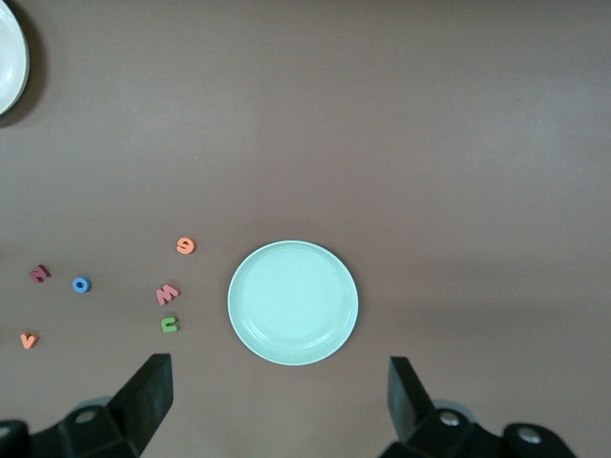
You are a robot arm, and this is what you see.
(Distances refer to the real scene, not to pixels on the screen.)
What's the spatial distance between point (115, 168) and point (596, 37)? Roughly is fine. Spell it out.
Seventy-two centimetres.
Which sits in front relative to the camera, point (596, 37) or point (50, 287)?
Point (596, 37).
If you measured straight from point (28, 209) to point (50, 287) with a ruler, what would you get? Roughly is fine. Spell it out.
Thirteen centimetres.
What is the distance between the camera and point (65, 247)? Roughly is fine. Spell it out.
Fifty-nine centimetres.
